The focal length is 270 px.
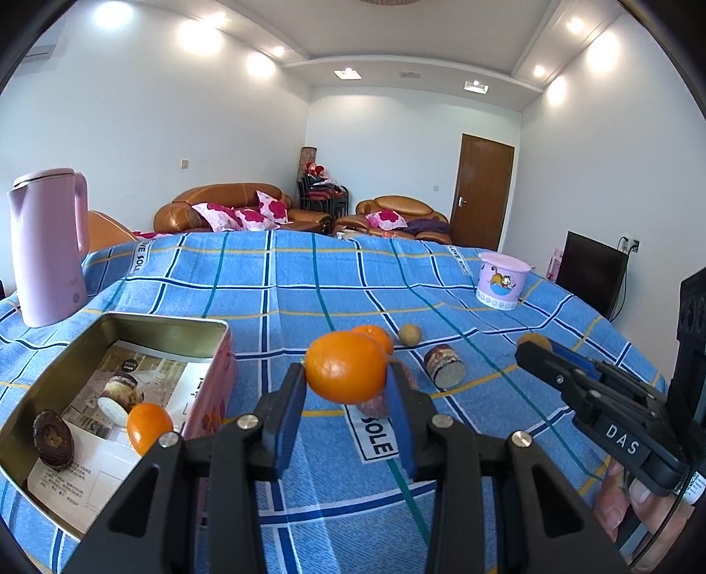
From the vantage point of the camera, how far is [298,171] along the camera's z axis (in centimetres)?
406.8

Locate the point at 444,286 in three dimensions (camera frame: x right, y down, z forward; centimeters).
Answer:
(18.3, -2.9, 47.4)

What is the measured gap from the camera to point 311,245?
44.9cm

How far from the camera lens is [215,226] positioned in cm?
196.4

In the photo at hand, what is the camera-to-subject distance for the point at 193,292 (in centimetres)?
33.7

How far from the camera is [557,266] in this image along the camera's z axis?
1.681 m

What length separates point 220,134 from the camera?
7.724ft

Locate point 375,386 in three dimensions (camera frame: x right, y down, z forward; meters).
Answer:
(0.013, 0.037, 0.114)

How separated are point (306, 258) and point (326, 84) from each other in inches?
188.04

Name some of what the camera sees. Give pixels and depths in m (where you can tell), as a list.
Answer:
- small patterned can (443, 366): 0.220 m
- open tin box (176, 329): 0.206 m
- dark brown fruit (53, 439)
- pink cartoon bucket (503, 280): 0.400 m
- pink kettle (48, 247)

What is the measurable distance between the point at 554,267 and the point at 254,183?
351.0cm

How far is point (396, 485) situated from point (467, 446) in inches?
4.16

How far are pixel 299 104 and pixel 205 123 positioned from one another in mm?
2056

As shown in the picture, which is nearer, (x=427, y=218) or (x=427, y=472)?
(x=427, y=472)

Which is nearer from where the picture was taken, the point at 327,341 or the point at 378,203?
the point at 327,341

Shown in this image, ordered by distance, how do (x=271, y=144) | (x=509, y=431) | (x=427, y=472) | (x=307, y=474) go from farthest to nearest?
(x=271, y=144), (x=509, y=431), (x=307, y=474), (x=427, y=472)

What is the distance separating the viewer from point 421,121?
3.438m

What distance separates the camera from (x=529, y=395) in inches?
8.44
